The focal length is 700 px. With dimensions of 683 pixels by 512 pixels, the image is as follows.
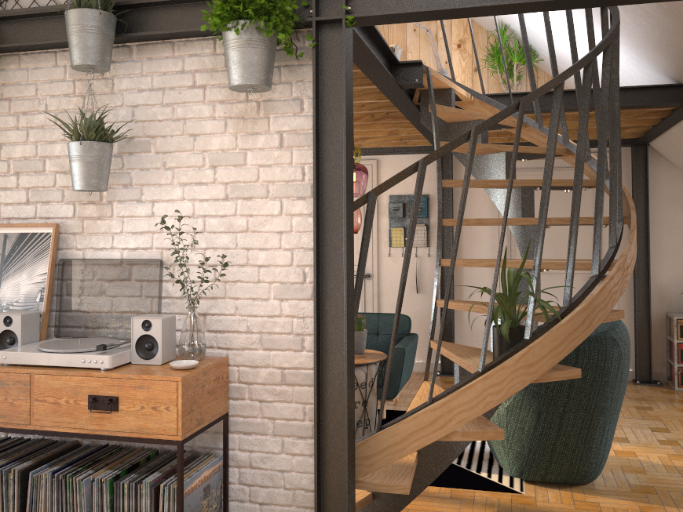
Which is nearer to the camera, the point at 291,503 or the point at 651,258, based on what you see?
the point at 291,503

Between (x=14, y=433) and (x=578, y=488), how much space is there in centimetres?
306

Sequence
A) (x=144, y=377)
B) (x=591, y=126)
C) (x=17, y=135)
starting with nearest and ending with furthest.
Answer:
(x=144, y=377)
(x=17, y=135)
(x=591, y=126)

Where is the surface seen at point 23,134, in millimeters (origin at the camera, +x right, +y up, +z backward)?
(-1494, 571, -3231)

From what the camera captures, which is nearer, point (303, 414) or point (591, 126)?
point (303, 414)

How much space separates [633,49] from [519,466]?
2902 mm

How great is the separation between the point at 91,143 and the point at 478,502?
9.07 ft

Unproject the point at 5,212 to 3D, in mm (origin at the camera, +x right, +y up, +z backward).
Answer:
(-1582, 208, -3266)

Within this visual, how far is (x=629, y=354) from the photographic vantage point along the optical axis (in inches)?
163

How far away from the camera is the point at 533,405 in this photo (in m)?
4.06

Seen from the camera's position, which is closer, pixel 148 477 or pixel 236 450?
pixel 148 477

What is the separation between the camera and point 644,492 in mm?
4051

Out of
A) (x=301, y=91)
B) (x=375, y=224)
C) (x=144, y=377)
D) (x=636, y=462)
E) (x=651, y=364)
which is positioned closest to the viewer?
(x=144, y=377)

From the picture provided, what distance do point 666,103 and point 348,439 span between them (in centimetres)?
340

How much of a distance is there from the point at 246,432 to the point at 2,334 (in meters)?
1.12

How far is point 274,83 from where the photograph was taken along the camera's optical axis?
292 cm

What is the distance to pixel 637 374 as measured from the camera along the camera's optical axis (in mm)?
6915

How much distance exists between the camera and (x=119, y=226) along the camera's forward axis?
3121 mm

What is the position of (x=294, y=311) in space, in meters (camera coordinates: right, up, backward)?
(-0.20, -0.23, -2.93)

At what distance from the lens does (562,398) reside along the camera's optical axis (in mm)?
3994

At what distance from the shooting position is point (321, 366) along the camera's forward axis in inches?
113

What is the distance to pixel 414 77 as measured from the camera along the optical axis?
4.08 meters

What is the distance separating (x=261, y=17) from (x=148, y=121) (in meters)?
0.79
